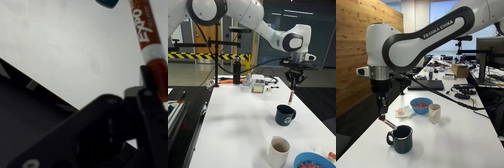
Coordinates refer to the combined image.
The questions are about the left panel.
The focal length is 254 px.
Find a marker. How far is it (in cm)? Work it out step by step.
Position in the image: (143, 13)
Edges: (137, 38), (158, 32)
Span in pixels = sqrt((158 - 137)^2 + (38 - 32)^2) = 22 px
Physical span: about 1.5 cm
Depth = focal length * physical span / span in pixels = 254 * 1.5 / 22 = 17.3 cm
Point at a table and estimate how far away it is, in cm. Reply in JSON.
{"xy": [40, 37], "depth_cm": 38.7}
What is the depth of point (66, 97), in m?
0.433
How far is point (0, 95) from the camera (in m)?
0.728
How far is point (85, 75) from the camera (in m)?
0.412
